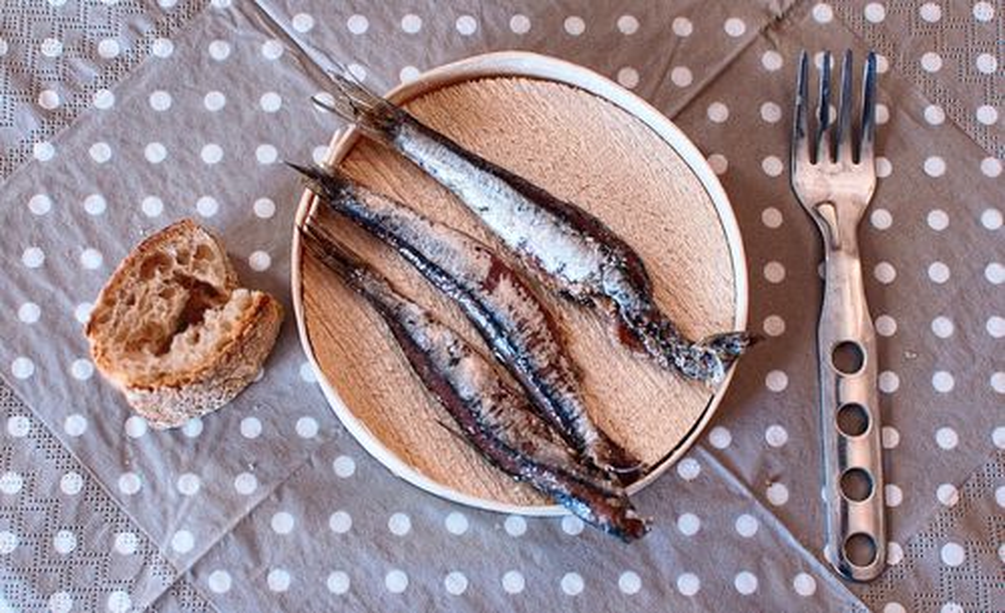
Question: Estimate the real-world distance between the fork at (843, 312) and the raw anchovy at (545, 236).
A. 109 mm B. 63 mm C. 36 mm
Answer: A

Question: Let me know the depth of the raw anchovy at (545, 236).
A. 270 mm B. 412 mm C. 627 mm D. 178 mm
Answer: C

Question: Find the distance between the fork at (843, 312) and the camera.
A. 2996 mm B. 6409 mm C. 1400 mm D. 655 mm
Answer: D

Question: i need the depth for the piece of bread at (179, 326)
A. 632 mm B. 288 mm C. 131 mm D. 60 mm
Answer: A

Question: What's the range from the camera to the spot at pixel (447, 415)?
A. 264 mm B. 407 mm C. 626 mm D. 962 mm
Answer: C

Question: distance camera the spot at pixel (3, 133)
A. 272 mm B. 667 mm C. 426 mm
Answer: B

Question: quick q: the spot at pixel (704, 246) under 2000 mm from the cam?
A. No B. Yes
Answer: B

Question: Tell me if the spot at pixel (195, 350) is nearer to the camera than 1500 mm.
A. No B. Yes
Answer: B

